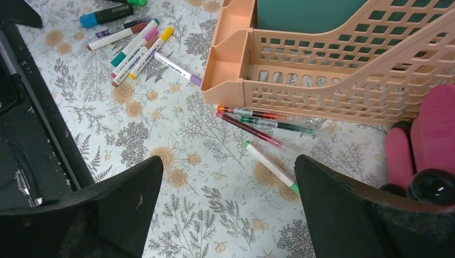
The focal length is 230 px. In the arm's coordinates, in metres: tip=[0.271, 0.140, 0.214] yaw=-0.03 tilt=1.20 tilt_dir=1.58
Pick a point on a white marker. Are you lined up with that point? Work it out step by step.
White marker: pixel (269, 164)
Going straight down, the gripper lands at: (244, 188)
Error right in the picture ≈ 0.038 m
Error up in the picture ≈ 0.034 m
Picture right, in the arm's axes = (cos(yaw), sin(yaw)) = (cos(-0.03), sin(-0.03)) = (1.000, -0.030)
Picture up, in the arm's axes = (-sin(yaw), cos(yaw)) = (0.030, 1.000)
Move = error right · picture right + error up · picture up = 0.038 · (1.000, -0.030) + 0.034 · (0.030, 1.000) = (0.039, 0.033) m
Target = tip + move = (0.271, 0.140) + (0.039, 0.033) = (0.310, 0.173) m
Distance to move = √(0.039² + 0.033²) = 0.051 m
Lined up (within 0.02 m)? 0.051 ≥ 0.02, so no
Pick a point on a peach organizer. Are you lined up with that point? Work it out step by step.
Peach organizer: pixel (354, 73)
Going straight down, the gripper lands at: (244, 188)
Error right in the picture ≈ 0.124 m
Error up in the picture ≈ 0.103 m
Picture right, in the arm's axes = (cos(yaw), sin(yaw)) = (cos(-0.03), sin(-0.03)) = (1.000, -0.030)
Picture up, in the arm's axes = (-sin(yaw), cos(yaw)) = (0.030, 1.000)
Move = error right · picture right + error up · picture up = 0.124 · (1.000, -0.030) + 0.103 · (0.030, 1.000) = (0.127, 0.099) m
Target = tip + move = (0.271, 0.140) + (0.127, 0.099) = (0.398, 0.239) m
Distance to move = √(0.127² + 0.099²) = 0.161 m
Lined up (within 0.02 m)? 0.161 ≥ 0.02, so no
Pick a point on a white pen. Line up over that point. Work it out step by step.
White pen: pixel (168, 31)
Going straight down, the gripper lands at: (244, 188)
Error right in the picture ≈ -0.137 m
Error up in the picture ≈ 0.286 m
Picture right, in the arm's axes = (cos(yaw), sin(yaw)) = (cos(-0.03), sin(-0.03)) = (1.000, -0.030)
Picture up, in the arm's axes = (-sin(yaw), cos(yaw)) = (0.030, 1.000)
Move = error right · picture right + error up · picture up = -0.137 · (1.000, -0.030) + 0.286 · (0.030, 1.000) = (-0.128, 0.290) m
Target = tip + move = (0.271, 0.140) + (-0.128, 0.290) = (0.143, 0.430) m
Distance to move = √((-0.128)² + 0.290²) = 0.317 m
Lined up to begin with (within 0.02 m)? 0.317 ≥ 0.02, so no
